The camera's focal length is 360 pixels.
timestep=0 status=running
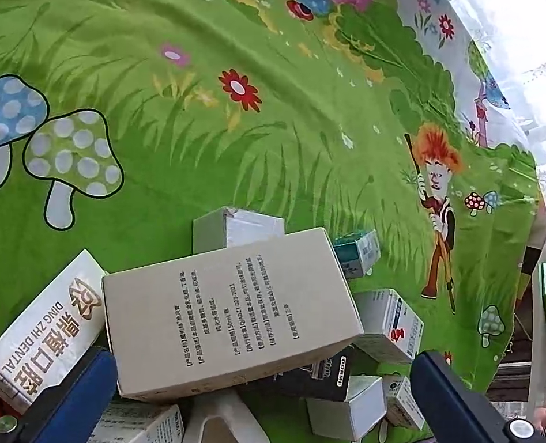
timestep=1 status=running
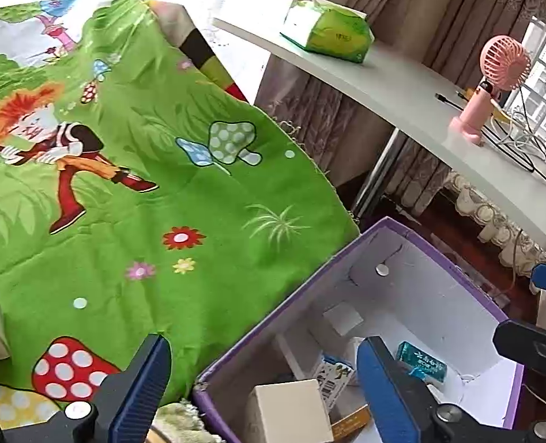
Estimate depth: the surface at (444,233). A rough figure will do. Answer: approximately 65 inches
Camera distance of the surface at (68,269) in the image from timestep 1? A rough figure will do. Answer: approximately 10 inches
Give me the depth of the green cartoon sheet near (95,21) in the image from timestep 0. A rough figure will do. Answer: approximately 7 inches
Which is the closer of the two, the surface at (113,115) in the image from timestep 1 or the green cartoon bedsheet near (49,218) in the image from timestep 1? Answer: the green cartoon bedsheet near (49,218) in the image from timestep 1
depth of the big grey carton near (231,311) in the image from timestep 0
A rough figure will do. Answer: approximately 5 inches
